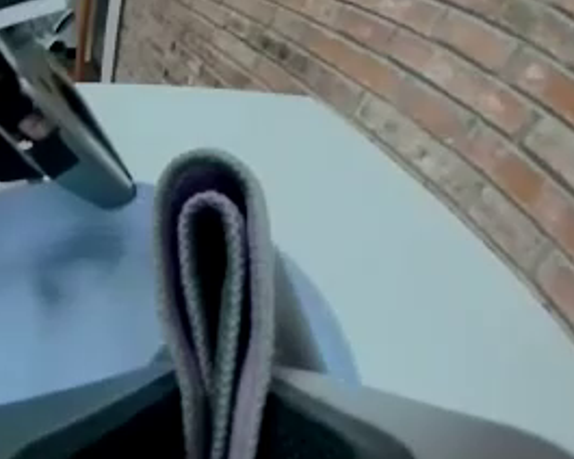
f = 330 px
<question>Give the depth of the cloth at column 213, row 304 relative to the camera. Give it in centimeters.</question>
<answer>9</answer>
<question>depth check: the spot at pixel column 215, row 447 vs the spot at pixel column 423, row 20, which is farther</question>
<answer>spot at pixel column 423, row 20</answer>
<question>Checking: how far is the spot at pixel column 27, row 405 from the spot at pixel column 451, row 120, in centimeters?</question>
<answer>54</answer>
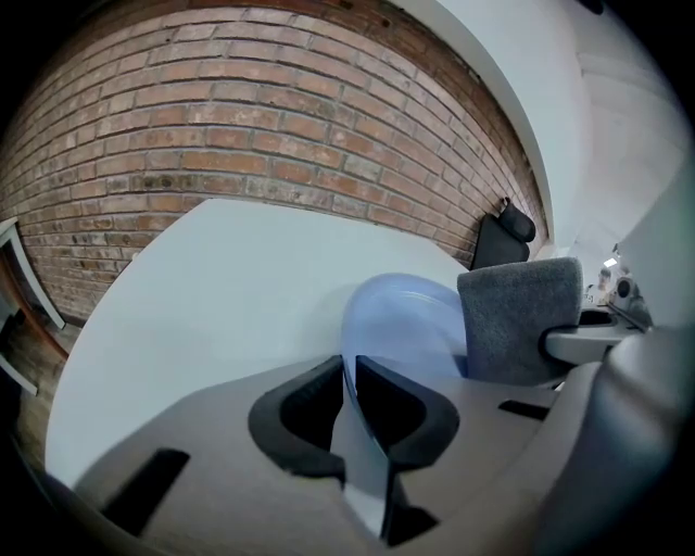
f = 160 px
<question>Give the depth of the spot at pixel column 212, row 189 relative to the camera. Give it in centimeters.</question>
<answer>33</answer>
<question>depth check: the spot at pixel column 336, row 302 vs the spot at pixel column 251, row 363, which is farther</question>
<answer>spot at pixel column 336, row 302</answer>
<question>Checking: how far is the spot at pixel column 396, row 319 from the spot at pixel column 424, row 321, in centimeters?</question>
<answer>4</answer>
